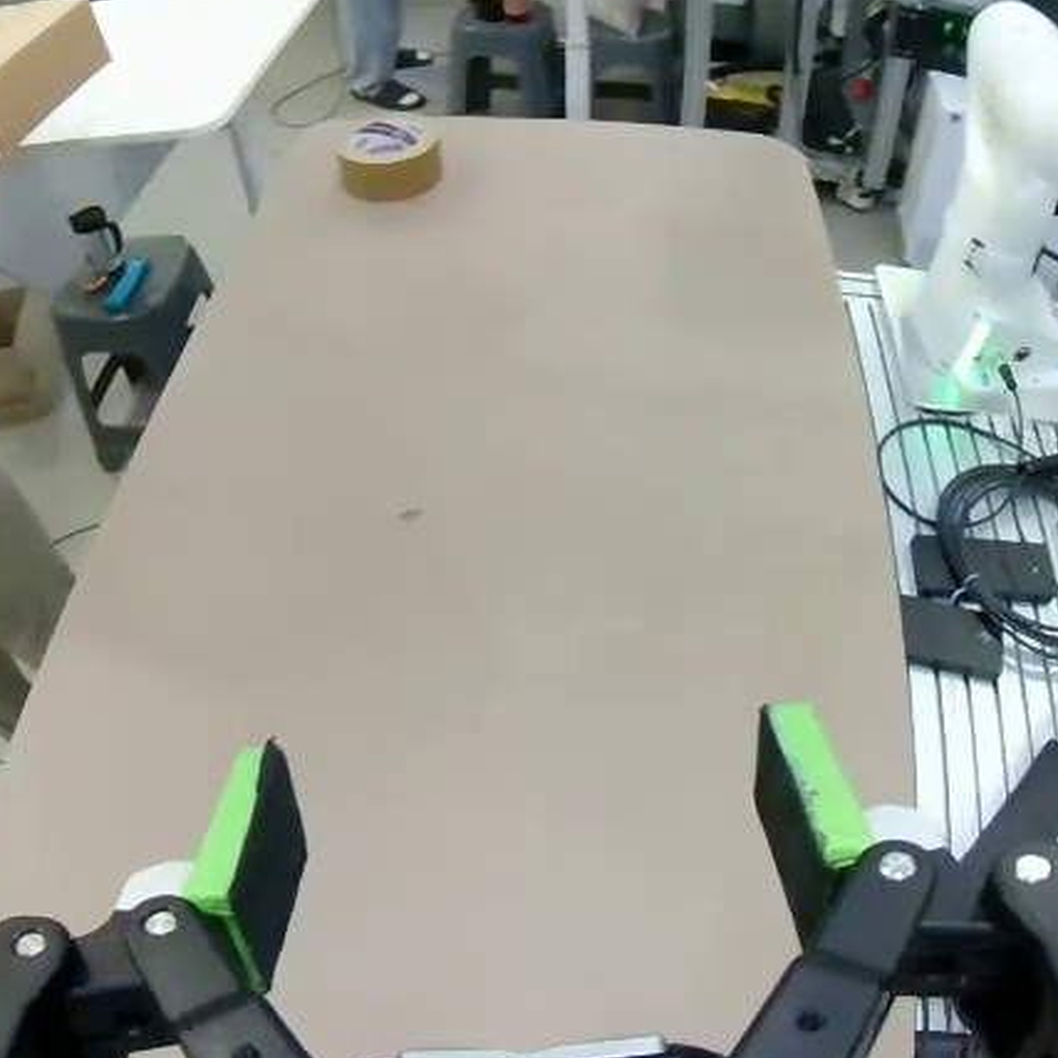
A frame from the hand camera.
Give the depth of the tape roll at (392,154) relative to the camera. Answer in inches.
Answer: It's about 34.7 in away.
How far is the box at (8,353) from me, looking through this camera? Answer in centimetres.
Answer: Close to 186.9 cm.
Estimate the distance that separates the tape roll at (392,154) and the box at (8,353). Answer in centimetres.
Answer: It's about 135.8 cm.
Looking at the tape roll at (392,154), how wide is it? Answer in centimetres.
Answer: Just about 10.3 cm.
